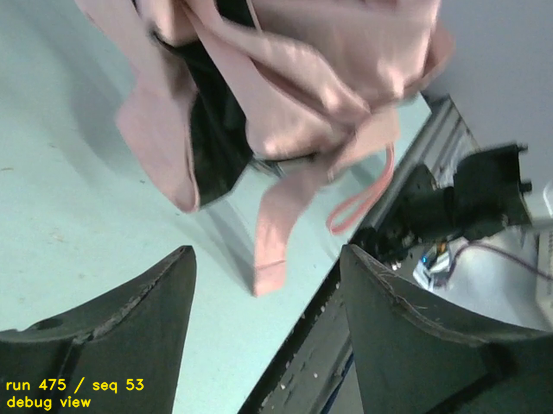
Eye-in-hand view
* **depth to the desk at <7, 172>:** 9.4 inches.
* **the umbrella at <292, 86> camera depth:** 6.4 inches.
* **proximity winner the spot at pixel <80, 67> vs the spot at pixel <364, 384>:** The spot at pixel <364, 384>.
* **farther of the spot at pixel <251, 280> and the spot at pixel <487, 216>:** The spot at pixel <487, 216>.
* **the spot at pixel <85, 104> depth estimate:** 11.1 inches.
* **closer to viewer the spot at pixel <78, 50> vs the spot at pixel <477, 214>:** The spot at pixel <78, 50>.
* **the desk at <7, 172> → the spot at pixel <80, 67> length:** 4.0 inches.
